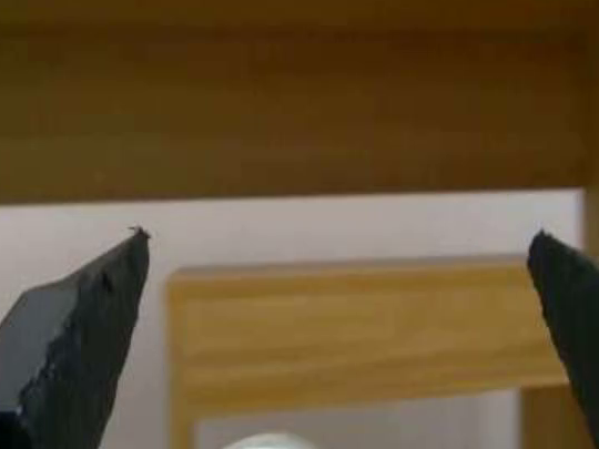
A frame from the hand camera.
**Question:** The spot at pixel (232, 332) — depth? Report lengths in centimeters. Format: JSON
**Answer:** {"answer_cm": 44.7}

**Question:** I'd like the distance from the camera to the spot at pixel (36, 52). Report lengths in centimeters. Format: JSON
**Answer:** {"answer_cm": 77.0}

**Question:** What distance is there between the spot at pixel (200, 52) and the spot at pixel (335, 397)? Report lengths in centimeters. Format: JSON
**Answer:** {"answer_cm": 49.1}

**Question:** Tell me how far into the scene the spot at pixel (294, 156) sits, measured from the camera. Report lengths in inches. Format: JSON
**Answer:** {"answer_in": 32.8}

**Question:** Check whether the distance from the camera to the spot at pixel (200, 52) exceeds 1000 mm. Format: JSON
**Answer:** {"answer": false}

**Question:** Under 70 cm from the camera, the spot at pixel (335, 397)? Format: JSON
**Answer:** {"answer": true}

